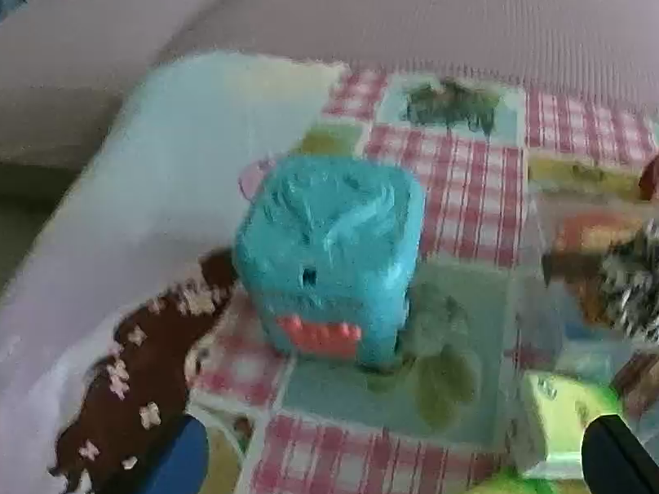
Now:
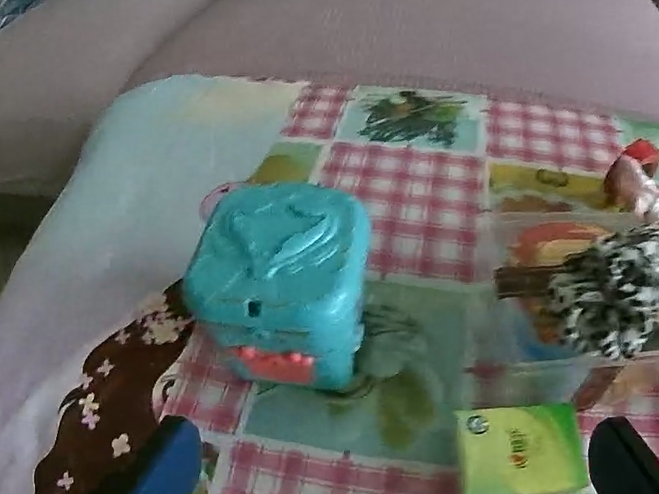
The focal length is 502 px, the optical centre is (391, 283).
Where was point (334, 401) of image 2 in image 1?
[374, 378]
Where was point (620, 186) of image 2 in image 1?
out of view
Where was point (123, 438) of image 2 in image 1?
[153, 408]
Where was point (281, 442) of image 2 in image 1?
[319, 417]
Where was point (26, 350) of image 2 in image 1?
[52, 315]
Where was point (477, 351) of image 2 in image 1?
[518, 334]
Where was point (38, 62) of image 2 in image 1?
[68, 34]
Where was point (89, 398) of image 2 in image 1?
[118, 366]
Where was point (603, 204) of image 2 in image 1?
[639, 199]
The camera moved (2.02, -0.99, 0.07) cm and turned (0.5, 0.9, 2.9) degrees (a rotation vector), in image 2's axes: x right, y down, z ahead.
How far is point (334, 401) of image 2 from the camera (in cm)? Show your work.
Same point in image 1: (374, 378)
Lens distortion: small
Corrected for the turn = (374, 378) rotated by (-0.5, -0.9, -2.9) degrees = (371, 384)
Disparity in x = 371 - 334 = 37 px
Pixels from centre = 371 - 391 = -20 px
Depth = (focal length * move right - pixels from centre * move ahead) / disparity = (502 * 2.02 - (-20) * 0.07) / 37 = (1014.04 - (-1.4)) / 37 = 1015.44 / 37 = 27.4 cm
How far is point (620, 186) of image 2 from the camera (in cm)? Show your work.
Same point in image 1: out of view, so can't triangulate
Depth by eye: about 30.0 cm
